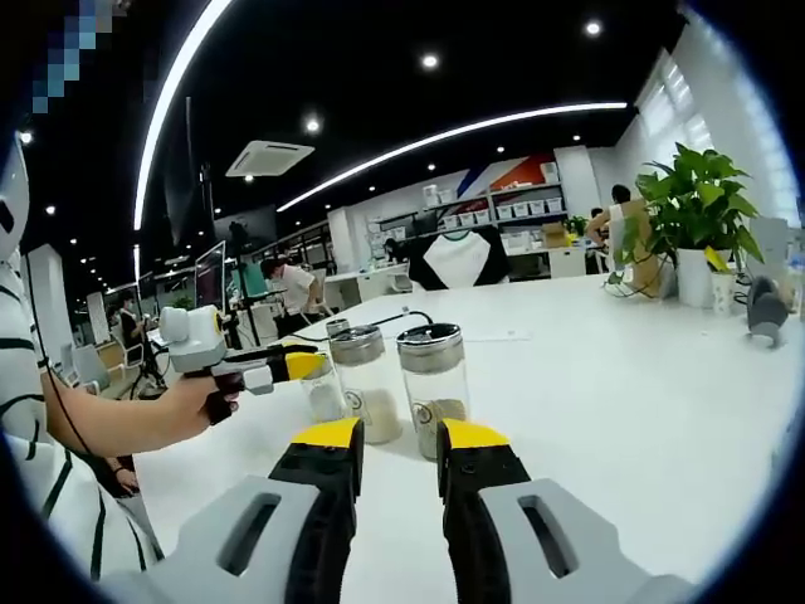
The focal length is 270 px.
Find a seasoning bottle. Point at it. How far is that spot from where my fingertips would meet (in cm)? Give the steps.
Where the fingertips would meet: pixel (421, 410), depth ≈ 12.8 cm
Seasoning bottle: pixel (432, 349), depth ≈ 19.2 cm
Ahead = object depth - fingertip depth = 19.2 - 12.8 = 6.4 cm
Right of the fingertips ≈ 1.3 cm
Down from the fingertips ≈ -2.1 cm
Total distance = √(ahead² + right² + down²) = √(6.4² + 1.3² + (-2.1)²) = 6.9 cm
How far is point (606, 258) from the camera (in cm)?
188.3
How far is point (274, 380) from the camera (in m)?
0.255
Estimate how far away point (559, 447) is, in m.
0.183
